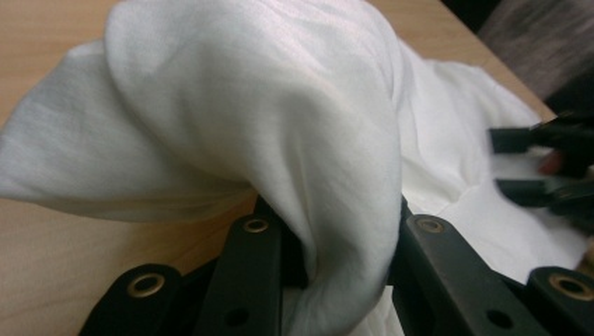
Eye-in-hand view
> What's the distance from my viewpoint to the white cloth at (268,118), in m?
It's about 0.074 m away.
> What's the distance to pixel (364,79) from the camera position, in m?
0.081 m or so.
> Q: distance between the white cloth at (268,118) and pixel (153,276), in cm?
4.2 cm
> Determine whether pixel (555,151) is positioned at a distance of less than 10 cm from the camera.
No.
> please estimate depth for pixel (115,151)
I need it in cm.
It's about 8.5 cm away.
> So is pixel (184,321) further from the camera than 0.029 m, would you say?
Yes.
